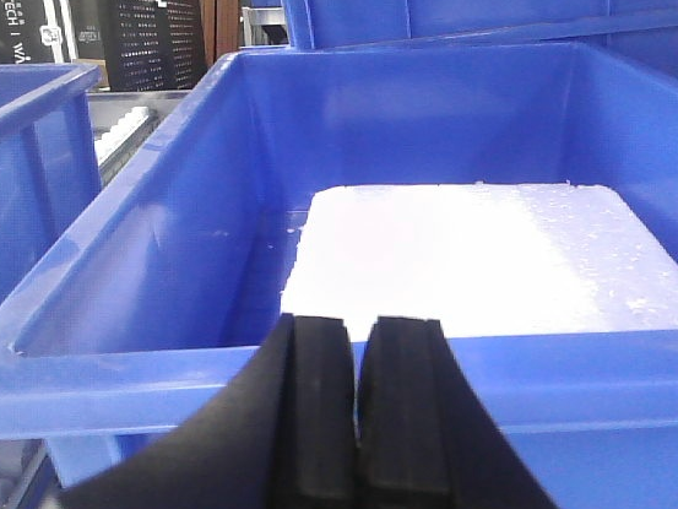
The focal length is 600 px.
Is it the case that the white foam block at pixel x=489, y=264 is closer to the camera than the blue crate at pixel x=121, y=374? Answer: No
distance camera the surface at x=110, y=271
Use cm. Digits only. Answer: 24.2
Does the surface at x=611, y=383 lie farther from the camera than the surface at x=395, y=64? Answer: No
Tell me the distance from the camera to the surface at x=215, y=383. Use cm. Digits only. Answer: 15.8
